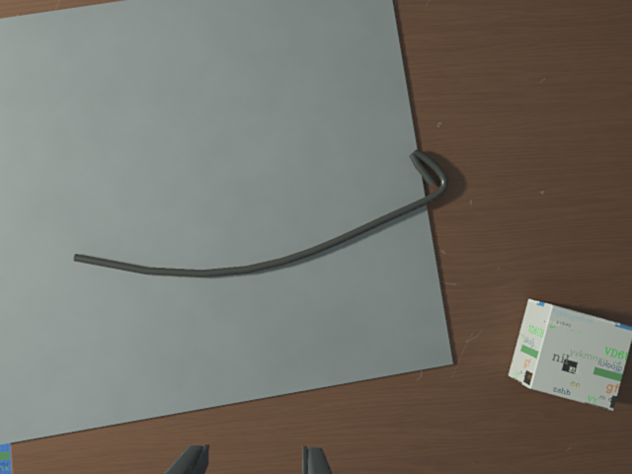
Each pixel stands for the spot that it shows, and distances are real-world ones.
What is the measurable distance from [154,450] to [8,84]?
0.981ft

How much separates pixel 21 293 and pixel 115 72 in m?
0.182

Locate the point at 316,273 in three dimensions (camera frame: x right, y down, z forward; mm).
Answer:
(0, 28, 439)

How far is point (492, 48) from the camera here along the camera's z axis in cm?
44.9

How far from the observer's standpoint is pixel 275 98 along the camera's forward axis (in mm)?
439

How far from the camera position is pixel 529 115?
45.0 cm

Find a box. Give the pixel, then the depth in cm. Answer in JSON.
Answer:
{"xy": [571, 355], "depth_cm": 40.8}

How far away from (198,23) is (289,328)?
24.4 cm

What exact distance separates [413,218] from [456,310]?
0.261 feet

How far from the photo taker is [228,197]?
437 mm

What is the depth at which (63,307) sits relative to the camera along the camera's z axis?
1.414 feet

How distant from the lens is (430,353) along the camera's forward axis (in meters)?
0.442

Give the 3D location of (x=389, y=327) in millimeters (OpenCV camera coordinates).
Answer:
(57, 70, 441)

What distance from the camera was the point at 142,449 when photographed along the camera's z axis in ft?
1.426

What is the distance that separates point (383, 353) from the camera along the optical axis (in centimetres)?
44.1
